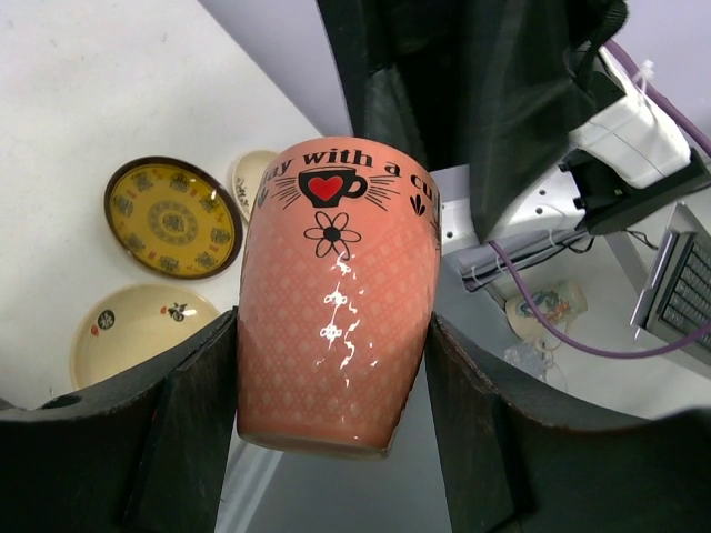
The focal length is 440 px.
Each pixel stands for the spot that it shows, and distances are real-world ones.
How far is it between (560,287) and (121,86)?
80.5 cm

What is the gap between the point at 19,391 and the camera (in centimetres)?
33.6

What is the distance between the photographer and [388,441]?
0.379 feet

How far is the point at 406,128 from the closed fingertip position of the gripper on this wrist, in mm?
85

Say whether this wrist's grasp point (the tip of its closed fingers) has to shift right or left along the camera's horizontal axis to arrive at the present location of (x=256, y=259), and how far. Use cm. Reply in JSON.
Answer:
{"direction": "left", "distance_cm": 2.2}

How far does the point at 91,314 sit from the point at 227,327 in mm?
322

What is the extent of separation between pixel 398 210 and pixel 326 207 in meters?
0.022

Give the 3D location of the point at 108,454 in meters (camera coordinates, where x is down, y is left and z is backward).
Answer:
(0.028, 0.037, -0.065)

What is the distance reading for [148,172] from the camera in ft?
1.565

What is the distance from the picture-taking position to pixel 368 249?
0.394 ft

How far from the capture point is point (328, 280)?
11.5 centimetres

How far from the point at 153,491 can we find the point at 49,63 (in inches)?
21.42

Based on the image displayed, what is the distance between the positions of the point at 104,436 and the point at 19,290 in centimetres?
38.6

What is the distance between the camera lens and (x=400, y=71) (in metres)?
0.181

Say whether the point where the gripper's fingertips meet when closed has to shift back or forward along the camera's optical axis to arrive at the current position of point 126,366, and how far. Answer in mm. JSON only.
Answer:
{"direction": "forward", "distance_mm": 241}

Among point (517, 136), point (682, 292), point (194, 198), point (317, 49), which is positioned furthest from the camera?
point (317, 49)

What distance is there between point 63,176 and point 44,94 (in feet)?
0.316

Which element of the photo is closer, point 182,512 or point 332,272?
point 182,512

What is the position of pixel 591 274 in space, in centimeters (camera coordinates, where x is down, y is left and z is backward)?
(1.0, -46.2, -84.0)

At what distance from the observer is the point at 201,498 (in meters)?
0.103

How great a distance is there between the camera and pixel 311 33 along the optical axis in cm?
68.9

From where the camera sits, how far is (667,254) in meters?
0.565

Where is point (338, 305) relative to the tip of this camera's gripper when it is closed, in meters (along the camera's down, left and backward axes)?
(-0.008, -0.002, 0.036)

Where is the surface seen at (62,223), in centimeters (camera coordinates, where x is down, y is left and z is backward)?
(-4.3, 27.4, -40.5)

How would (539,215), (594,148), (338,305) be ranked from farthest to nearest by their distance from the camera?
(539,215) → (594,148) → (338,305)

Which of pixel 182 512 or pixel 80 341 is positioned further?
pixel 80 341

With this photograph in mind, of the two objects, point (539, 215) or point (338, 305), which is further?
point (539, 215)
